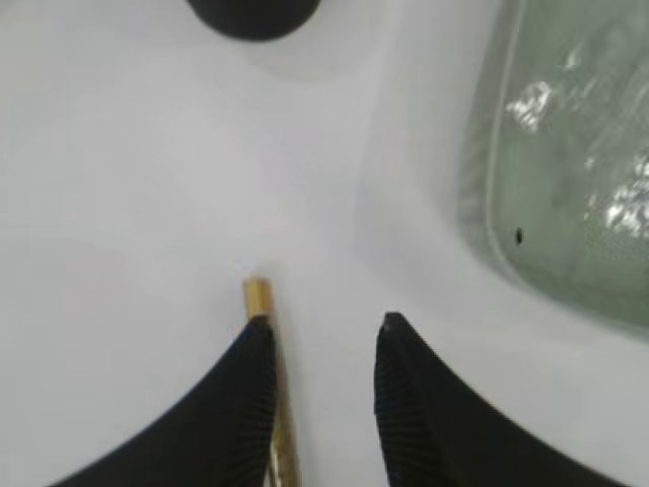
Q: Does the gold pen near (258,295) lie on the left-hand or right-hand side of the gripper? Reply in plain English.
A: The lateral correction needed for the gold pen near (258,295) is to the left.
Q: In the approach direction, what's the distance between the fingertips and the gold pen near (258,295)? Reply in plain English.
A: The remaining forward travel before the fingers are even with the gold pen near (258,295) is 0.118 metres.
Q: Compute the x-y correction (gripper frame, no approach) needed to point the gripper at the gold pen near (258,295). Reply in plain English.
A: The alignment correction needed for the gold pen near (258,295) in the gripper frame is 0.031 metres to the left and 0.065 metres down.
